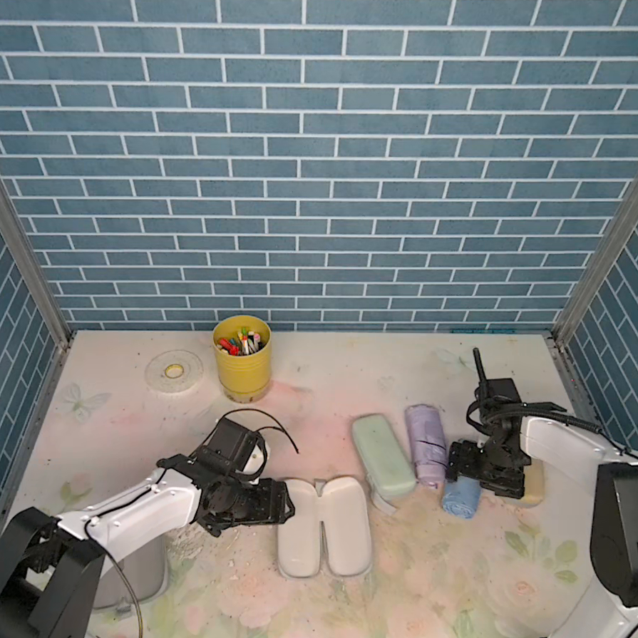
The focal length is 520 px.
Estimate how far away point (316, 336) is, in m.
1.23
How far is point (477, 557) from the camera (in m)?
0.90
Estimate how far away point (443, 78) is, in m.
0.84
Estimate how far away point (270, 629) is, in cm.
82.4
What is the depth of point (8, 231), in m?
1.02
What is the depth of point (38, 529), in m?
0.47
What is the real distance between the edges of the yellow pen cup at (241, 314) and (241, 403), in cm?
18.3
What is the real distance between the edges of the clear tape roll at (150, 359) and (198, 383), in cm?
12.8
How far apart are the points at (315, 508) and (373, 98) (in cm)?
70.4
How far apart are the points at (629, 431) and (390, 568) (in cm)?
56.8
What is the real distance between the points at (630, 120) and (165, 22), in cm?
78.1
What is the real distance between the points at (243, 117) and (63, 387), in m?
0.67
